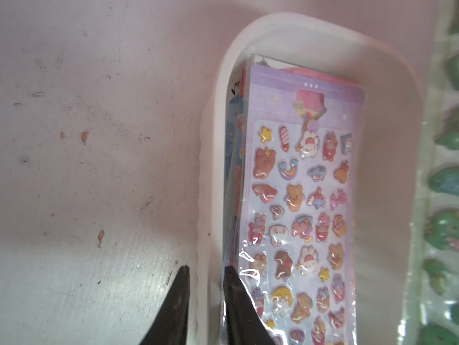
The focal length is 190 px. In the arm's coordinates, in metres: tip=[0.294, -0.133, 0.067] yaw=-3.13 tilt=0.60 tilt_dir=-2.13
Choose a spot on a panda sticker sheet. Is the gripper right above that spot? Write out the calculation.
Panda sticker sheet: pixel (295, 260)
Where the gripper would land: (204, 278)
Offset right in the image ≈ 0.071 m
Offset up in the image ≈ -0.007 m (measured in the arm's xy plane; from this camera angle, the point appears above the landing spot)
Image right, in the arm's axes = (cos(yaw), sin(yaw)) = (cos(-3.13), sin(-3.13)) = (-1.000, -0.012)
Image up, in the arm's axes = (-sin(yaw), cos(yaw)) = (0.012, -1.000)
Move = offset right * image right + offset up * image up = 0.071 * (-1.000, -0.012) + (-0.007) * (0.012, -1.000) = (-0.071, 0.006) m
Goal = tip + move = (0.294, -0.133) + (-0.071, 0.006) = (0.223, -0.127) m
Distance to move = sqrt((-0.071)^2 + 0.006^2) = 0.071 m
Lined up (within 0.02 m)? 0.071 >= 0.02, so no
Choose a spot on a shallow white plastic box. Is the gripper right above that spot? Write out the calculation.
Shallow white plastic box: pixel (301, 40)
Where the gripper would land: (204, 278)
Offset right in the image ≈ 0.060 m
Offset up in the image ≈ 0.122 m
Image right, in the arm's axes = (cos(yaw), sin(yaw)) = (cos(-3.13), sin(-3.13)) = (-1.000, -0.012)
Image up, in the arm's axes = (-sin(yaw), cos(yaw)) = (0.012, -1.000)
Move = offset right * image right + offset up * image up = 0.060 * (-1.000, -0.012) + 0.122 * (0.012, -1.000) = (-0.059, -0.123) m
Goal = tip + move = (0.294, -0.133) + (-0.059, -0.123) = (0.235, -0.256) m
Distance to move = sqrt((-0.059)^2 + (-0.123)^2) = 0.136 m
Lined up (within 0.02 m)? 0.136 >= 0.02, so no
